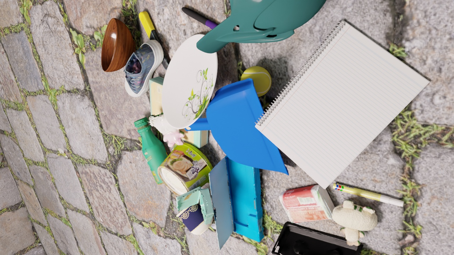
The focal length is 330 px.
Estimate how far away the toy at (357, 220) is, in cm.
66.6
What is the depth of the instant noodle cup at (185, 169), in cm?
89.8
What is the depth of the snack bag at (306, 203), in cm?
74.0
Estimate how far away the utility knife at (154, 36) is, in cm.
86.3
